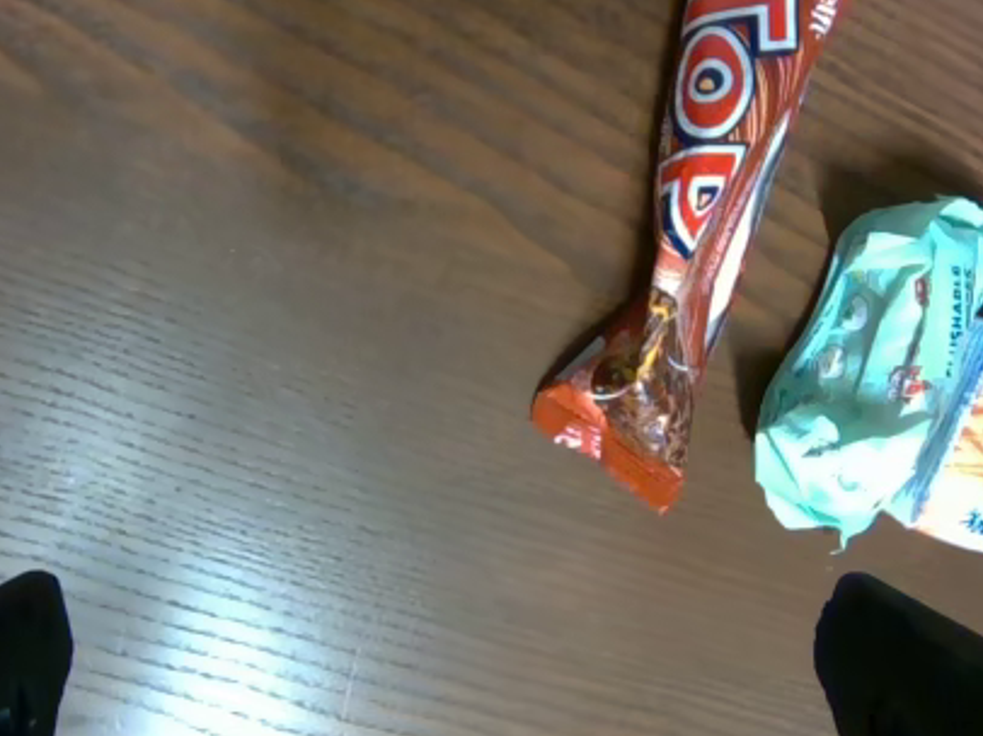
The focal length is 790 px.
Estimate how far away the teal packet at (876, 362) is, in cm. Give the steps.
Real span ≈ 11.5 cm
Endpoints: (797, 529), (954, 199)
Apparent span = sqrt((954 - 797)^2 + (529 - 199)^2) = 365 px
Depth = focal length * real span / apparent span = 790 * 11.5 / 365 = 24.9 cm
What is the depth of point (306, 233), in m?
0.235
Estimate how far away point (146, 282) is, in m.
0.230
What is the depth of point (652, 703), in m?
0.292
